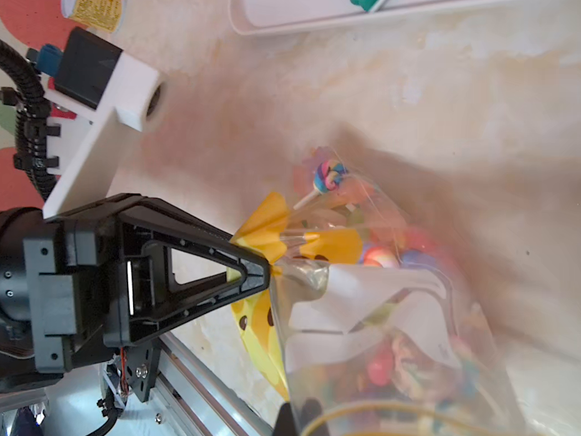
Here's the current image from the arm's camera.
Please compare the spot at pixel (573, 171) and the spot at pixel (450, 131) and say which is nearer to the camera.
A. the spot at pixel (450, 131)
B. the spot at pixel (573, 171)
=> B
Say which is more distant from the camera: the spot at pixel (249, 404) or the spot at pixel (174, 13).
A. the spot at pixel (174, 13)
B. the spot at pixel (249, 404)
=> A
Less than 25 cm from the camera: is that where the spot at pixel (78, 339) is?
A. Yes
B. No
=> A
